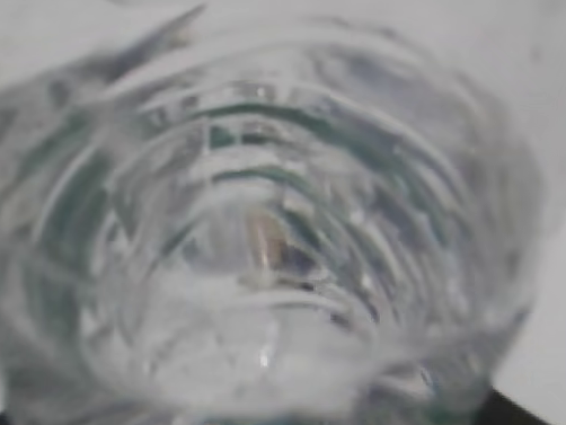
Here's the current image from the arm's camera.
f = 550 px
Along the camera's viewing axis, the surface at (531, 325) is 393 mm out.
The surface at (553, 412) has a depth from the camera of 346 mm.
Looking through the camera, the surface at (565, 350) is about 381 mm away.
The surface at (557, 260) sits deeper in the scene than the surface at (518, 384), by 84 mm.
Measured from the camera, the surface at (483, 15) is 440 mm away.
